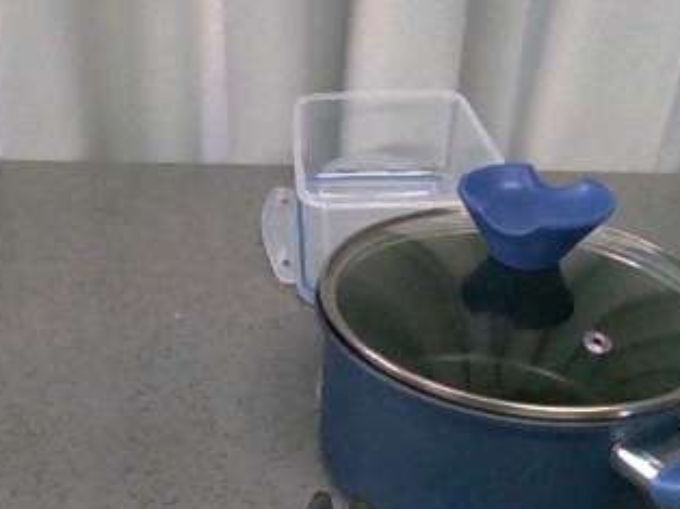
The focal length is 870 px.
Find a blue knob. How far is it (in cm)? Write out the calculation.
Position in the image: (531, 219)
Opposite edges: (465, 204), (590, 231)
Apparent span = √((590 − 465)² + (231 − 204)²) = 128 px
Physical span ≈ 5.0 cm
Depth = focal length × physical span ÷ apparent span = 870 × 5.0 ÷ 128 = 34.0 cm
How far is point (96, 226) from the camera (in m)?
0.648
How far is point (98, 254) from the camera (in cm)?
60.9
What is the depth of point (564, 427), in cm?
30.2
